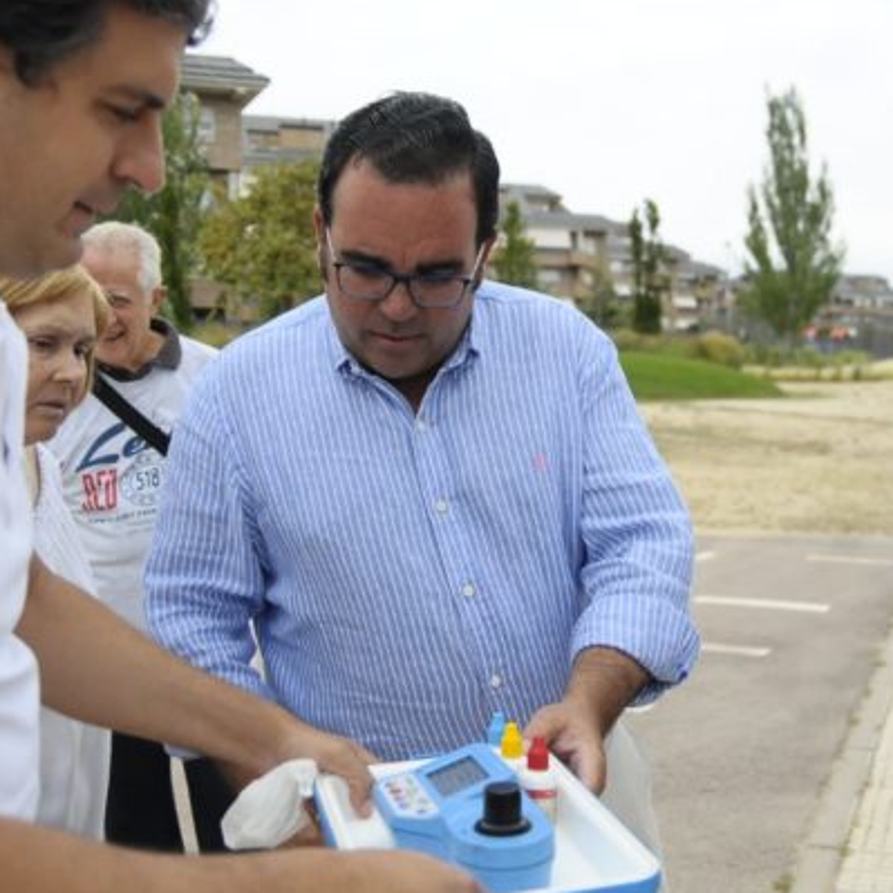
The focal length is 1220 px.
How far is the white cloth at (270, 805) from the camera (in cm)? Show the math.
Endpoints: (221, 823), (314, 823)
Physical span ≈ 13.4 cm
Span in the image = 314 - 221 = 93 px
Distance = focal length * physical span / span in the image = 1220 * 13.4 / 93 = 175.8 cm
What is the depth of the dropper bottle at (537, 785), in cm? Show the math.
Endpoints: (533, 738), (551, 823)
Physical span ≈ 11.5 cm
Span in the image = sqrt((551 - 533)^2 + (823 - 738)^2) = 87 px
Distance = focal length * physical span / span in the image = 1220 * 11.5 / 87 = 161.3 cm
